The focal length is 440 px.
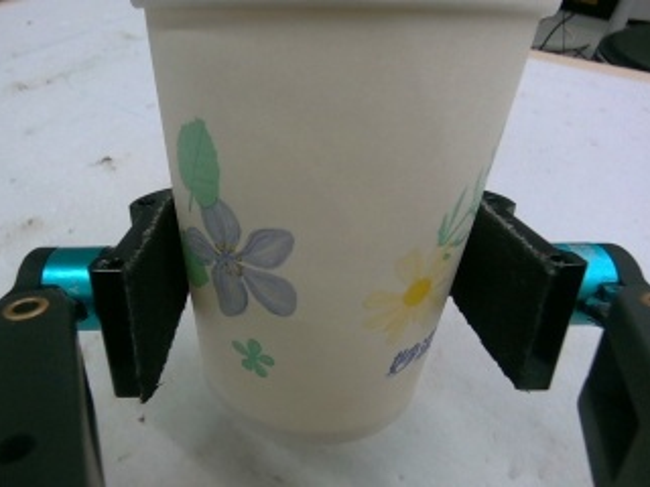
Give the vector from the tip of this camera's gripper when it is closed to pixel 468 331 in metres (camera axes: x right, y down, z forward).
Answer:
(0.048, 0.020, 0.035)

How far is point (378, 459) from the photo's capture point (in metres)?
0.117

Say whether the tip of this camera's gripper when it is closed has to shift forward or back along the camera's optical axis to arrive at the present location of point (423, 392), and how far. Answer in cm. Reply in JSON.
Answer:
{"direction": "forward", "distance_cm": 1.9}

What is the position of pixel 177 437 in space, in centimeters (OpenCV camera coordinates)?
(-4.0, 5.3, 11.7)

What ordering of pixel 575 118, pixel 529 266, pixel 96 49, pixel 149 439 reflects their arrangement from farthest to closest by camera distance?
pixel 96 49, pixel 575 118, pixel 149 439, pixel 529 266

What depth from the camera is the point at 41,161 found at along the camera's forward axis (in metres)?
0.206

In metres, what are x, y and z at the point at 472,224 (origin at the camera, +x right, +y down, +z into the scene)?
(0.028, -0.004, 0.089)

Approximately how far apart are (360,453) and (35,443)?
0.299 feet

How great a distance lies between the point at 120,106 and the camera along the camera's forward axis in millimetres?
249

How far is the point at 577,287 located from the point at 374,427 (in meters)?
0.053

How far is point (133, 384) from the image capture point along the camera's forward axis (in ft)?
0.254

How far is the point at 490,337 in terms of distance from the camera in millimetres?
94

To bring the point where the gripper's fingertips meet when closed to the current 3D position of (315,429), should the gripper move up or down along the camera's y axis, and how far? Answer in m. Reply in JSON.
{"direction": "down", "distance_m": 0.032}

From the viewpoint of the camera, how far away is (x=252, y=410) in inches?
3.78

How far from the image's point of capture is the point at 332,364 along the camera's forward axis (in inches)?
3.36

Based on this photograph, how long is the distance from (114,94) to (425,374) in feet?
0.792

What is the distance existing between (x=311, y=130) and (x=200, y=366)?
0.318 ft

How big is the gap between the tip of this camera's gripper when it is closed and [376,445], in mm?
49

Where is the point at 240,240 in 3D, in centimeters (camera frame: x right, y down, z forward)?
(-1.4, -0.1, 7.3)

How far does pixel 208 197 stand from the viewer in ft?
0.240

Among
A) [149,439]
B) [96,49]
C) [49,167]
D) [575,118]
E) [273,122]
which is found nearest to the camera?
[273,122]

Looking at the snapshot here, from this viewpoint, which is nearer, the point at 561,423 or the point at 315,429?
the point at 315,429

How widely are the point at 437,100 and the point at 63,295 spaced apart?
0.065 meters

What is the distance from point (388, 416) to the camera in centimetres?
10.7

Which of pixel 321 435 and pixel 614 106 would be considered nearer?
pixel 321 435

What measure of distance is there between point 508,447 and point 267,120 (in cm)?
11.0
